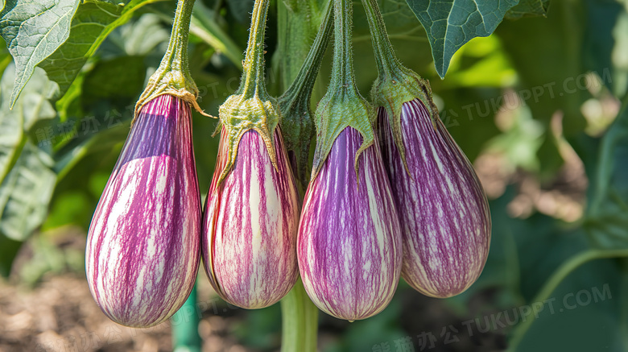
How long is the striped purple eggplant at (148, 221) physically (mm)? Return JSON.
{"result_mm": 150}
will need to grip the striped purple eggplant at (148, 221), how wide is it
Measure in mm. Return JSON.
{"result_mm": 68}
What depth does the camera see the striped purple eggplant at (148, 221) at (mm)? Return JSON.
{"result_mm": 521}
